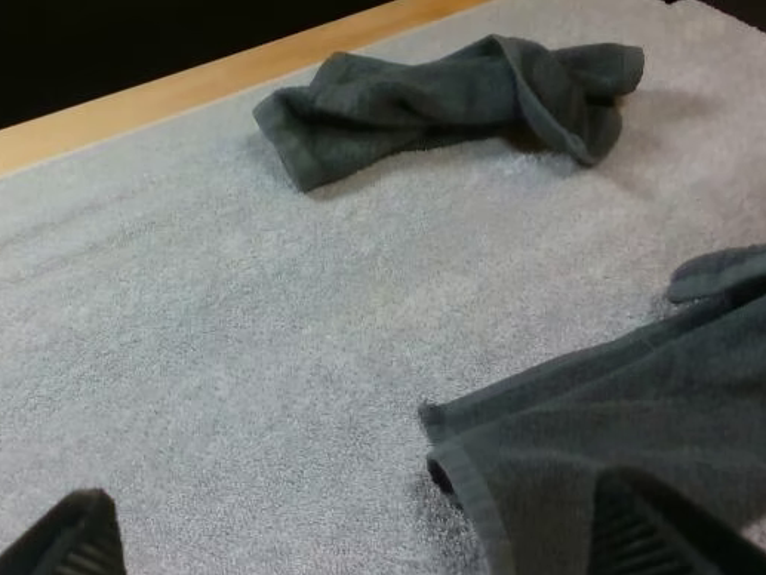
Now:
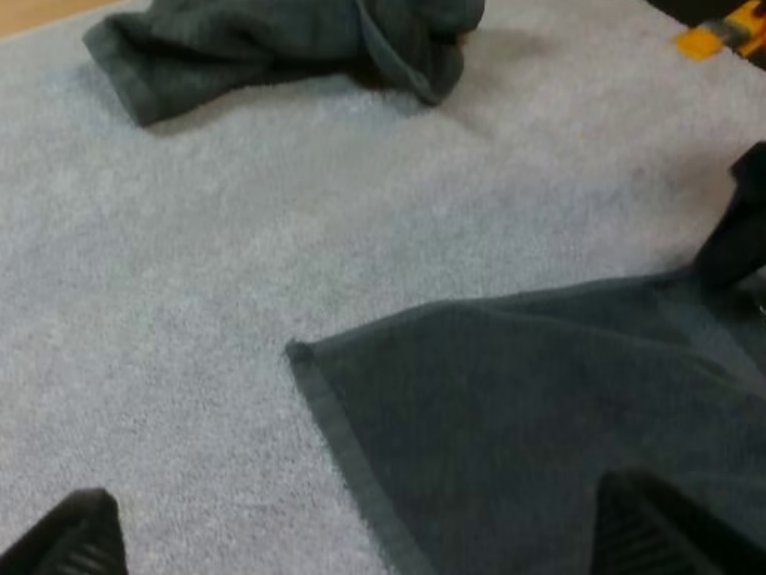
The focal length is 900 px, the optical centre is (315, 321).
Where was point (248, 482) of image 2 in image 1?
[400, 537]
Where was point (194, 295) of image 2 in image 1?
[350, 352]
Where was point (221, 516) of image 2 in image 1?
[374, 569]
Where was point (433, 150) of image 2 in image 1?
[589, 211]
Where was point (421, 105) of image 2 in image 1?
[577, 167]
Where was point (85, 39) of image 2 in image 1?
[254, 112]
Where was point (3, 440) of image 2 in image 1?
[174, 485]
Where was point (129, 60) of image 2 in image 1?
[294, 130]
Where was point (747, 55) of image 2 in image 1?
out of view
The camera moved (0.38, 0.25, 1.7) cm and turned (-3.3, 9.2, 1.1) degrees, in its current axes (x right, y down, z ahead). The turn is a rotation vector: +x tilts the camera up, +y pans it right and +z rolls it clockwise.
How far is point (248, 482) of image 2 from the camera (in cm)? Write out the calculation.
In image 1: (400, 537)
Lens distortion: small
Without the rotation = (400, 537) rotated by (3.3, -9.2, -1.1) degrees = (259, 482)
Disparity in x = 259 - 248 = 11 px
Pixels from centre = 259 - 315 = -56 px
Depth = (focal length · move right - pixels from centre · move ahead) / disparity = (900 · 0.38 - (-56) · 1.7) / 11 = (342 - (-95.2)) / 11 = 437.2 / 11 = 39.7 cm
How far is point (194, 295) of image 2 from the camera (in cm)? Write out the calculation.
In image 1: (350, 352)
Lens distortion: small
Without the rotation = (350, 352) rotated by (3.3, -9.2, -1.1) degrees = (205, 301)
Disparity in x = 205 - 194 = 11 px
Pixels from centre = 205 - 315 = -110 px
Depth = (focal length · move right - pixels from centre · move ahead) / disparity = (900 · 0.38 - (-110) · 1.7) / 11 = (342 - (-187)) / 11 = 529 / 11 = 48.1 cm
